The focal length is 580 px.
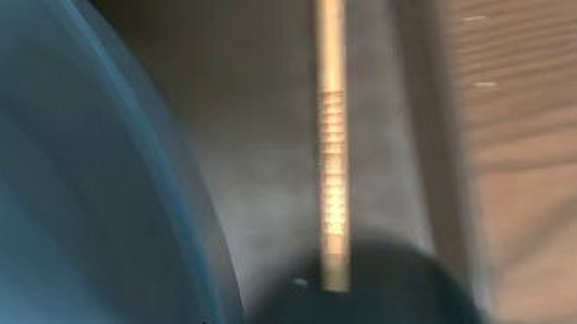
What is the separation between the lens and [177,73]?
19.8 cm

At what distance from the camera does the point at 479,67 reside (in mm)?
231

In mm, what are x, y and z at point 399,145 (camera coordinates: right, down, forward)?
(41, -6, 221)

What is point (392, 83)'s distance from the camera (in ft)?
0.72

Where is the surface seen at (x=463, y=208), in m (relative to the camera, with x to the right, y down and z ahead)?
(0.067, 0.018, 0.229)

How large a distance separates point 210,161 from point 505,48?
12.6 cm

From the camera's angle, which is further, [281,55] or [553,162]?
[553,162]

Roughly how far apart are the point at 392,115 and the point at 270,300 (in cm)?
8.2

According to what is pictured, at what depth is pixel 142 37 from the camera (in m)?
0.20

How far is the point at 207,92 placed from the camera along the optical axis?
0.20 metres

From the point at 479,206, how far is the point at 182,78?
0.413 feet

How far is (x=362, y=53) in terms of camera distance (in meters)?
0.22

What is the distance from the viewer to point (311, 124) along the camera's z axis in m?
0.21

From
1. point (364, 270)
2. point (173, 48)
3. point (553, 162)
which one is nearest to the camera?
point (173, 48)

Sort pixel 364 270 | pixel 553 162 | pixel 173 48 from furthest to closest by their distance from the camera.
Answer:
pixel 553 162, pixel 364 270, pixel 173 48

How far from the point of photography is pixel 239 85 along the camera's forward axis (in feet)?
0.67

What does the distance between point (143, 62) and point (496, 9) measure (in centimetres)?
14.0

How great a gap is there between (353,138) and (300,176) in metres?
0.03

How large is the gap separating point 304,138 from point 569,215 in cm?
11.7

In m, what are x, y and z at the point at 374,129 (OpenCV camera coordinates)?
(0.032, -0.012, 0.218)

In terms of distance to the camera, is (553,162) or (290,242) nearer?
(290,242)

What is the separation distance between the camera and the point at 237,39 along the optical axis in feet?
0.67

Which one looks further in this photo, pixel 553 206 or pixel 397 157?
pixel 553 206
